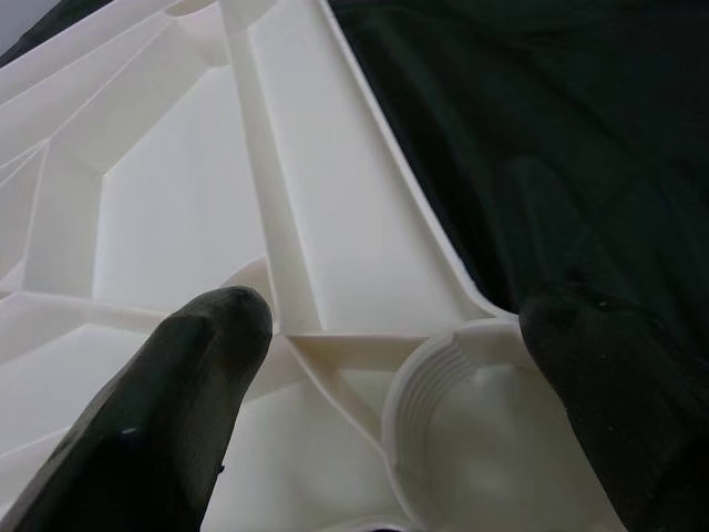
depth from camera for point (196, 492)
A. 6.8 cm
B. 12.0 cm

A. 6.8 cm

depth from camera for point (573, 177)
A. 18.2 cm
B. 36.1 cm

A. 18.2 cm

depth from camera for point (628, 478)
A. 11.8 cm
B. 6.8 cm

B. 6.8 cm

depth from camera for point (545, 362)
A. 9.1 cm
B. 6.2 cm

A. 9.1 cm

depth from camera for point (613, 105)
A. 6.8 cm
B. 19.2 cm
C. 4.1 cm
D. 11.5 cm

B. 19.2 cm

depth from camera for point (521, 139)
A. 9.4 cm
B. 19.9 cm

B. 19.9 cm

